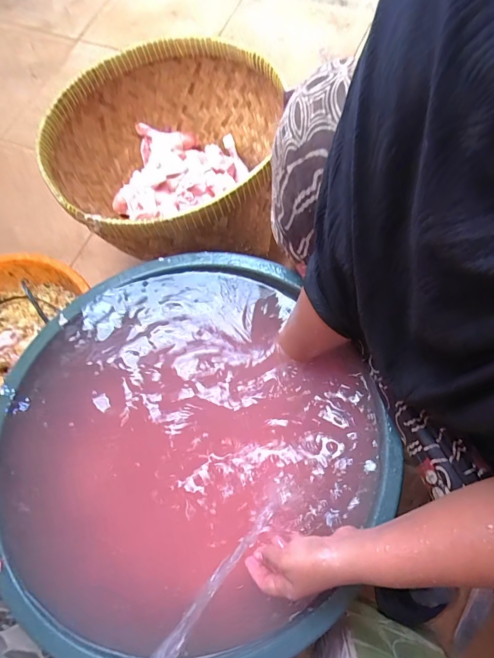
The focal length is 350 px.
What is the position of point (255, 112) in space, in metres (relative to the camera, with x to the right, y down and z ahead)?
(0.030, -0.425, 0.784)

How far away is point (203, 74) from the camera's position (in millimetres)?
791

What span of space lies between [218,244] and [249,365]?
26.2cm

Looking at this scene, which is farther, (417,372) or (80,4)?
(80,4)

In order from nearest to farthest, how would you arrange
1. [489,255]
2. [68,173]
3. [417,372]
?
[489,255] < [417,372] < [68,173]

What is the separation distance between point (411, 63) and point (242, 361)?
1.250ft

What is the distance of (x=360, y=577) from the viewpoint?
278mm

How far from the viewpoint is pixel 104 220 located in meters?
0.60

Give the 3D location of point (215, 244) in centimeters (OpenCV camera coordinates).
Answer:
(-4.6, -13.8, 66.0)

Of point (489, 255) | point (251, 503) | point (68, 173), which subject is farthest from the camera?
point (68, 173)

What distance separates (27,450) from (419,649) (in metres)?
0.59

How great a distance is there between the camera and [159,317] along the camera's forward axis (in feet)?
1.82

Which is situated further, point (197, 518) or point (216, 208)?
point (216, 208)

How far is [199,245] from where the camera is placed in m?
0.66

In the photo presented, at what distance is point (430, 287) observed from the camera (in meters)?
0.21

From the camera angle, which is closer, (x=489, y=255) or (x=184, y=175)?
(x=489, y=255)

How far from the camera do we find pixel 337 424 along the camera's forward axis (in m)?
0.44

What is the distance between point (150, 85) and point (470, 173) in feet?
2.67

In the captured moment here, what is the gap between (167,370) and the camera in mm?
518

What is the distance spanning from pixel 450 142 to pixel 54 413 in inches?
21.14

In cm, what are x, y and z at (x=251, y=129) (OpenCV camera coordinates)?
(2.3, -41.3, 82.4)

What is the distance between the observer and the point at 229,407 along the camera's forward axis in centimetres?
47.9

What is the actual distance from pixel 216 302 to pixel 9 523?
15.26 inches
